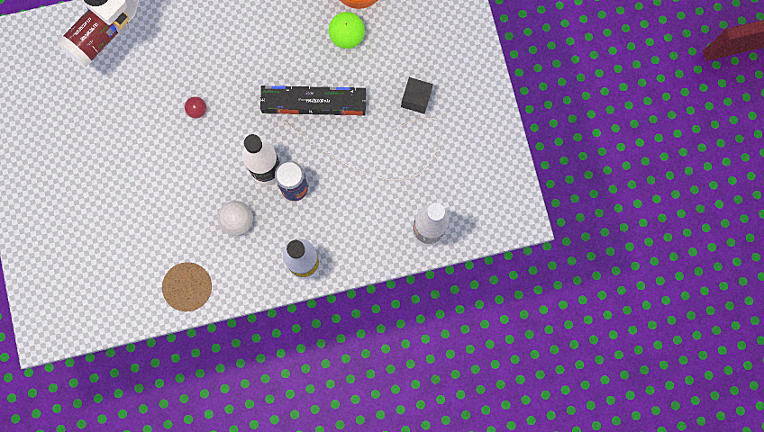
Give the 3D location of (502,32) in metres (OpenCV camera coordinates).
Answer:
(0.369, -0.562, 2.872)

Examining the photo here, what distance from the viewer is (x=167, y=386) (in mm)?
2686

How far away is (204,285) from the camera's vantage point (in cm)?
179.1

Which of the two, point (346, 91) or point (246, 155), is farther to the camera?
point (346, 91)

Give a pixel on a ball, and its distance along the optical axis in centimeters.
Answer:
(235, 218), 175.0 centimeters

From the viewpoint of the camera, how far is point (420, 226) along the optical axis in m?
1.669

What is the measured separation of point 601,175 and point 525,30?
0.502 metres

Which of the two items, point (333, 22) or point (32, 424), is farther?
point (32, 424)

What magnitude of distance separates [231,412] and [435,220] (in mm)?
1323

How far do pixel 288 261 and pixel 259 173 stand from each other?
18.2 centimetres

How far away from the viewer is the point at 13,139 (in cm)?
183.5

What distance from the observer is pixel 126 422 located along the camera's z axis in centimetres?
266.8

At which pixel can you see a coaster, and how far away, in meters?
(186, 286), 1.790 meters

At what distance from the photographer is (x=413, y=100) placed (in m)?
1.810

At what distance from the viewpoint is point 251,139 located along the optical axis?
1.606 meters

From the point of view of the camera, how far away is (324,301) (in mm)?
2732

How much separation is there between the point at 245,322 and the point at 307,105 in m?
1.072

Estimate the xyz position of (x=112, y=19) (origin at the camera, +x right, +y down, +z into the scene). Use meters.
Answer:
(-0.448, -0.327, 1.556)

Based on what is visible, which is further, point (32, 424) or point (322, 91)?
point (32, 424)
